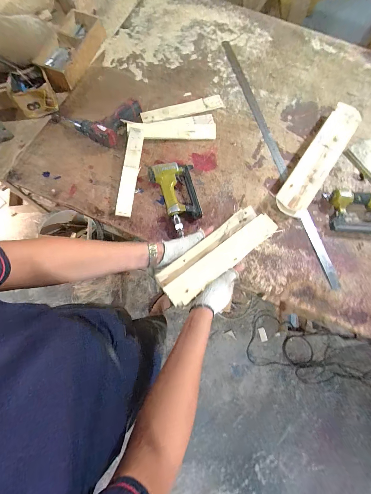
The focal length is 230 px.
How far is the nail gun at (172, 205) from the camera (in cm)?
68.3
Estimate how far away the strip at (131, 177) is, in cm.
69.9
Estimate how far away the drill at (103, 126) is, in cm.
73.9
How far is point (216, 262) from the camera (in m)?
0.50
